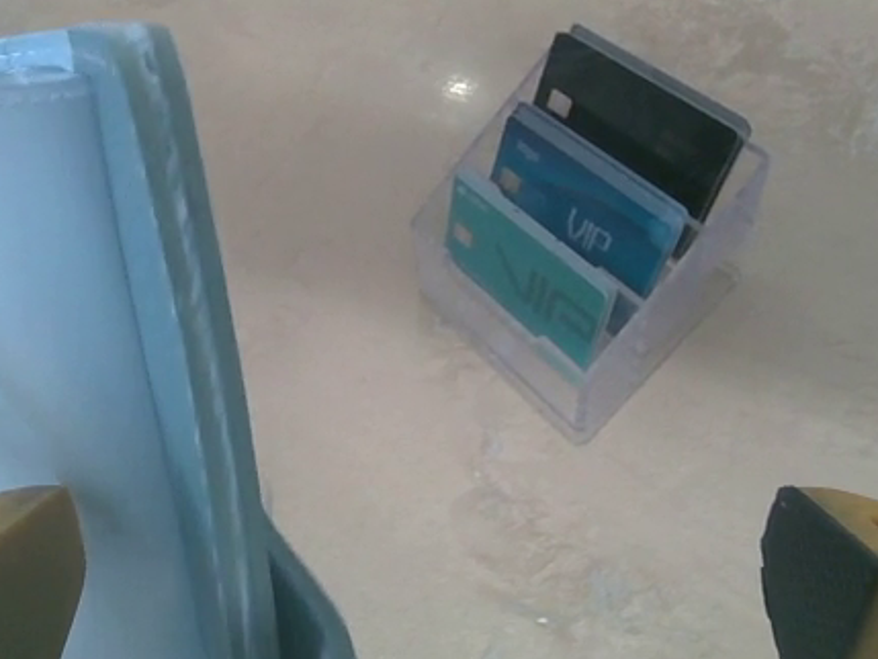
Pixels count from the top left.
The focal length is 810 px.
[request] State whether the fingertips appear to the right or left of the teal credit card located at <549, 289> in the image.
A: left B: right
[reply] A
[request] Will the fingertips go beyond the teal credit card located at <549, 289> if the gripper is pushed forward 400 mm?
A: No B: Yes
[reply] B
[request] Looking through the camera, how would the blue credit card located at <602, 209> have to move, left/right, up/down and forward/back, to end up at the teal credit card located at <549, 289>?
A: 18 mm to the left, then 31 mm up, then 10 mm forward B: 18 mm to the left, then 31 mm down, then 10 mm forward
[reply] B
